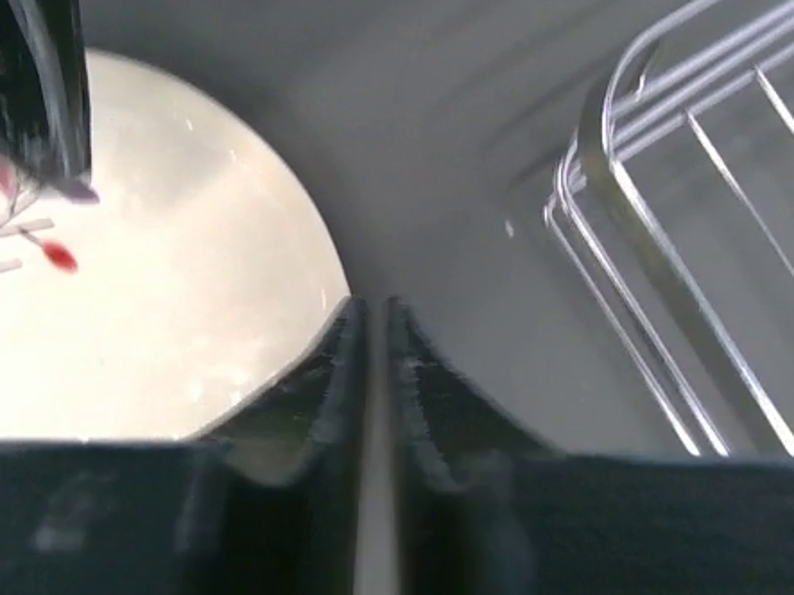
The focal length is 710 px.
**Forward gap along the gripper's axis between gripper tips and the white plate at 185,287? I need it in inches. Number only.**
1.8

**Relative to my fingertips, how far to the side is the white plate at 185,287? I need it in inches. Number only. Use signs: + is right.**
-2.4

